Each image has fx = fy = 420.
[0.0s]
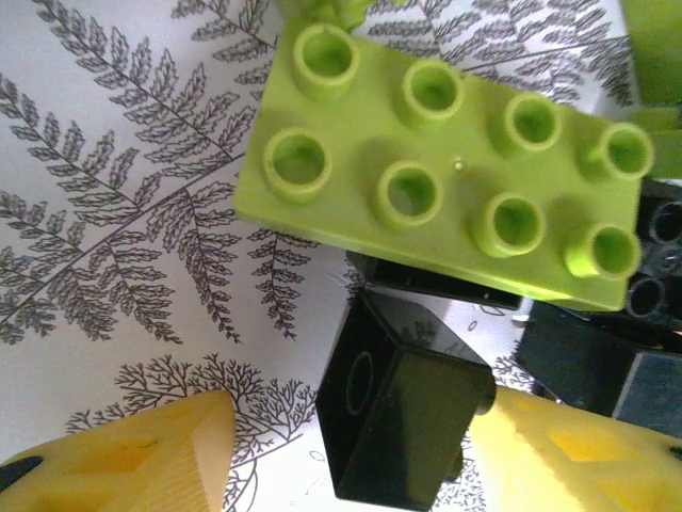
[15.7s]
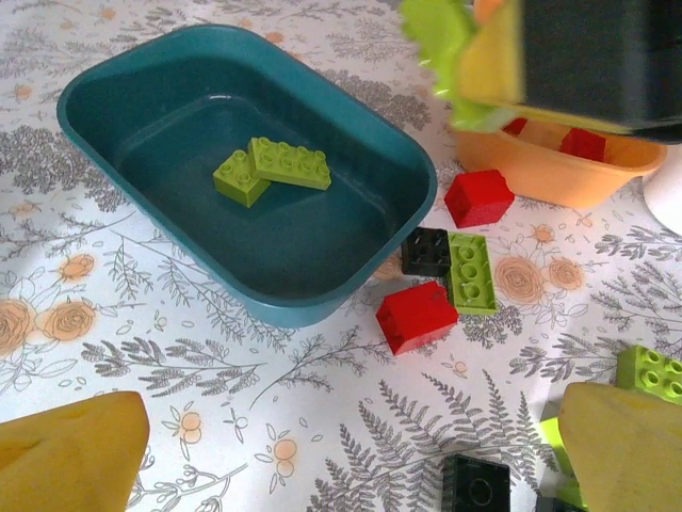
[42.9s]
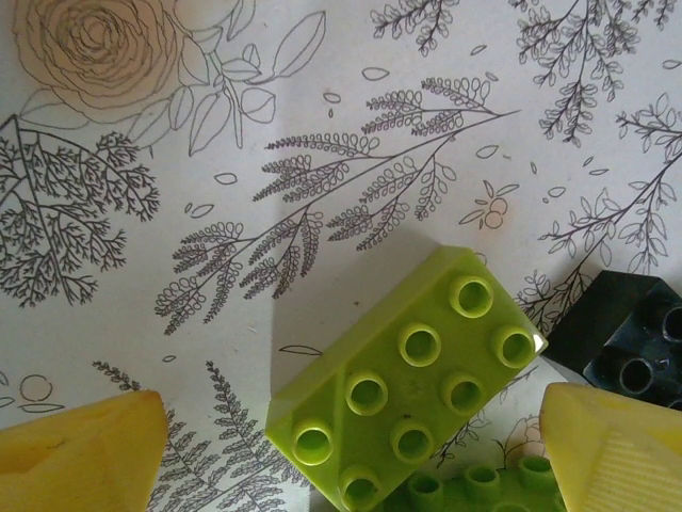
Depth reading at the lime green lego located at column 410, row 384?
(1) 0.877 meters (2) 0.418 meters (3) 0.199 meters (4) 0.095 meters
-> 4
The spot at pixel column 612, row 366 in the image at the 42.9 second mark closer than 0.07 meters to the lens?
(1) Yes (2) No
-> 2
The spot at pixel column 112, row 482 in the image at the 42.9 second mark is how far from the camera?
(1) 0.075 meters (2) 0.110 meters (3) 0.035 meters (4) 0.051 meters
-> 1
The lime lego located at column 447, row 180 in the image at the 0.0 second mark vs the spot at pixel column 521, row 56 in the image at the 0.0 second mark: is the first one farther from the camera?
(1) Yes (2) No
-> 2
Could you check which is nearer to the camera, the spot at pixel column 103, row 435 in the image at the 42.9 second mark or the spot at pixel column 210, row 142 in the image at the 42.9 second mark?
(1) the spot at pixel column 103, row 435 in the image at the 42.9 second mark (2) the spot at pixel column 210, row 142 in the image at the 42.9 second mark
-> 1
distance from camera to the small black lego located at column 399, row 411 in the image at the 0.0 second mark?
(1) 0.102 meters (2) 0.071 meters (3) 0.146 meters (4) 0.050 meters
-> 2
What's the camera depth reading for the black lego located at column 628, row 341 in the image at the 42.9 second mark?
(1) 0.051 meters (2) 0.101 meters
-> 2
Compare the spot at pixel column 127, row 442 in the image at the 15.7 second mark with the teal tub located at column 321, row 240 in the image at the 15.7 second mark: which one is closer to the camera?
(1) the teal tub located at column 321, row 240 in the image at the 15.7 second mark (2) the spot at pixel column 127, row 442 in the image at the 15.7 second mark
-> 2
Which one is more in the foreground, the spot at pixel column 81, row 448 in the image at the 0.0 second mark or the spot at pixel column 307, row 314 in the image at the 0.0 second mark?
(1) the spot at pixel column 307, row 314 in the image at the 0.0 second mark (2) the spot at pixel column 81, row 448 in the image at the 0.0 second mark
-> 2
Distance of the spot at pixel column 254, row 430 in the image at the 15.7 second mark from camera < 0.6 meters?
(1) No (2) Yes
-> 2
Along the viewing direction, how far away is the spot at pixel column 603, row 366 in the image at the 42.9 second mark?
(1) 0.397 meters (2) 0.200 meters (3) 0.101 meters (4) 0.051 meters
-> 3
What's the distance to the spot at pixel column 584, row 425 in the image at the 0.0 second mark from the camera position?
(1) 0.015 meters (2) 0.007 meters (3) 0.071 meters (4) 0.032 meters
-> 3
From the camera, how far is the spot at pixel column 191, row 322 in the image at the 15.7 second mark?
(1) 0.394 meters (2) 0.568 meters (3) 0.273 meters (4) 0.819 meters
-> 3
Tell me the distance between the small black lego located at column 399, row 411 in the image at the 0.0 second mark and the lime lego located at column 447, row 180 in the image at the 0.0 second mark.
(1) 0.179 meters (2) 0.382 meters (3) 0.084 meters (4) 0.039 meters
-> 4
